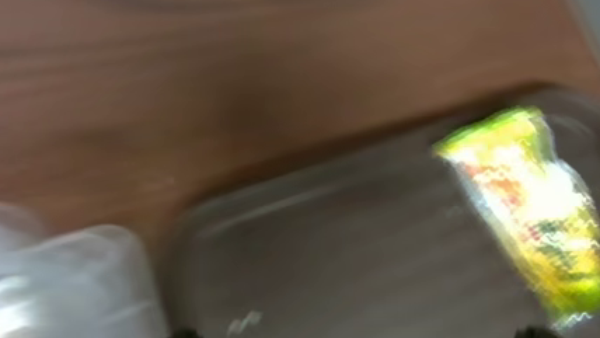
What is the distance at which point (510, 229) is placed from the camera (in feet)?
0.842

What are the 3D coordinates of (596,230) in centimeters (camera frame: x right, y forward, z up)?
(18.7, 26.4, -3.8)

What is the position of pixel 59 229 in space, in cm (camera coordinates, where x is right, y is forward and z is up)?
(-13.1, 26.7, -3.4)

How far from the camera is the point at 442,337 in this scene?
0.248 meters

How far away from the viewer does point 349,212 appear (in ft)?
0.876

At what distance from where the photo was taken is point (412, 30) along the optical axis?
302 mm

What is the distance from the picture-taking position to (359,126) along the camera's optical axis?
284mm

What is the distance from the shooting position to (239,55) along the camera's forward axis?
0.296 meters

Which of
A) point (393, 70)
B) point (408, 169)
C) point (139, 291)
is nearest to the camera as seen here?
point (139, 291)

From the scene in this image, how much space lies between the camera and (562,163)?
0.903 ft

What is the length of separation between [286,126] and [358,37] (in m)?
0.078

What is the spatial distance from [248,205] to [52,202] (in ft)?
0.357

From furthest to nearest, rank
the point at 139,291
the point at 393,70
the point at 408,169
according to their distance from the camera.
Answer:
the point at 393,70 → the point at 408,169 → the point at 139,291

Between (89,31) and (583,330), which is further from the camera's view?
(89,31)

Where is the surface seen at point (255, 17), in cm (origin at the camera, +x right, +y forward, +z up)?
(-2.7, 30.2, 9.7)

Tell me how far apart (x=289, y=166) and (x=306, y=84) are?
2.13 inches

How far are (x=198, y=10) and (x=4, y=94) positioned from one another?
4.79 inches

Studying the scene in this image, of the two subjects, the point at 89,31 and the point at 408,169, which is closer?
the point at 408,169

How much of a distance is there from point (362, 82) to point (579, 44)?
160mm

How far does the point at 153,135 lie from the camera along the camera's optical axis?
282 mm

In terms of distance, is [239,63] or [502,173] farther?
[239,63]

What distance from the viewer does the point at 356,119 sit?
285 millimetres

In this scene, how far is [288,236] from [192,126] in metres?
0.087
